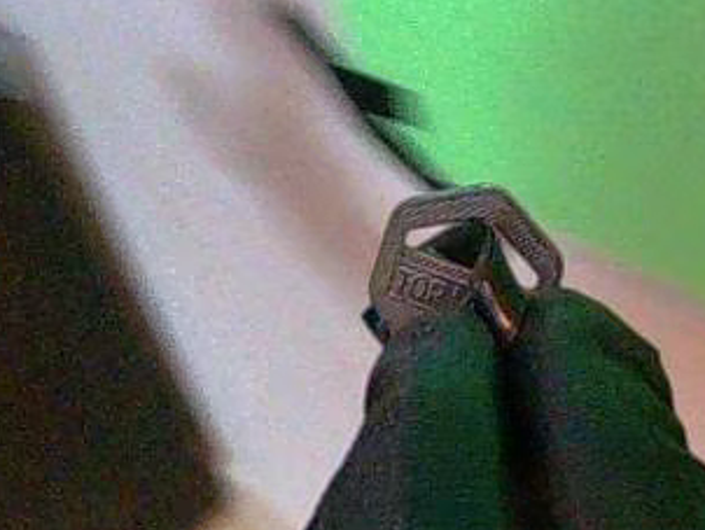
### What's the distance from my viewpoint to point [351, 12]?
31.5 cm

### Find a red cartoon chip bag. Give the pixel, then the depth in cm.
Not in this picture

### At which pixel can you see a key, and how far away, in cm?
[461, 262], 10.3 cm

